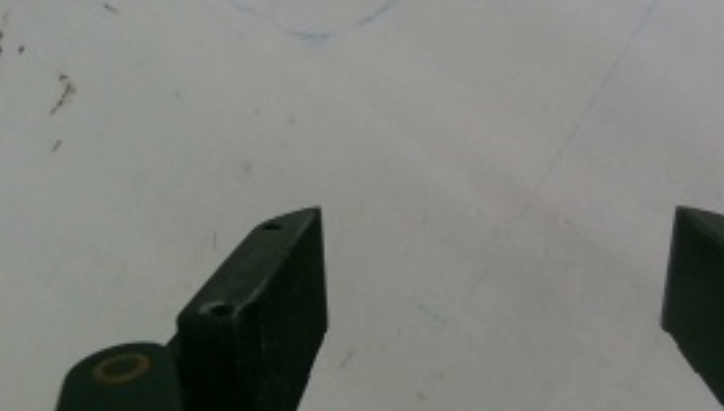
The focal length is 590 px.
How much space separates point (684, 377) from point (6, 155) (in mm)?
240

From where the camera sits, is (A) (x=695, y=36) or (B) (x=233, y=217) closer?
(A) (x=695, y=36)

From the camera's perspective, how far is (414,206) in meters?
0.19

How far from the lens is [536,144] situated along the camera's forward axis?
0.590 feet

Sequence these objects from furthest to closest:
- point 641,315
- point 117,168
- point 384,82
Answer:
point 117,168
point 384,82
point 641,315

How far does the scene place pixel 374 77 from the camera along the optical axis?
195 mm

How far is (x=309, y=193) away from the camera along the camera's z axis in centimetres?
19.7

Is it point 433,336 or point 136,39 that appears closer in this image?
point 433,336

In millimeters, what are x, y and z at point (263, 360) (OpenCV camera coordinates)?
(-12, 19, 75)

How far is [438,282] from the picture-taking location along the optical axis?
0.18 metres

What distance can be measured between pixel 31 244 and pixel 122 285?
3.8cm

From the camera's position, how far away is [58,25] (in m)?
0.23

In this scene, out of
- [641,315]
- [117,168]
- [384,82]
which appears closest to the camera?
[641,315]

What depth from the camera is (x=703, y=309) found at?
0.280 ft

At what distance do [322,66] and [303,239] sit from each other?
117mm

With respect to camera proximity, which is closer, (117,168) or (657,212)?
(657,212)

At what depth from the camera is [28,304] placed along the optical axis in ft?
0.72

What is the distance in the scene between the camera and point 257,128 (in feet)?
0.67

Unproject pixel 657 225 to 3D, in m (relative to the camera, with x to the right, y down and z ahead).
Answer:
(0.090, 0.006, 0.168)

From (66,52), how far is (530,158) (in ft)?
0.55

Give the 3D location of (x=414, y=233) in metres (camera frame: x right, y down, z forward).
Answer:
(0.017, 0.009, 0.187)

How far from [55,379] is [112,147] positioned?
82mm

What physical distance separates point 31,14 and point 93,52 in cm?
2.9
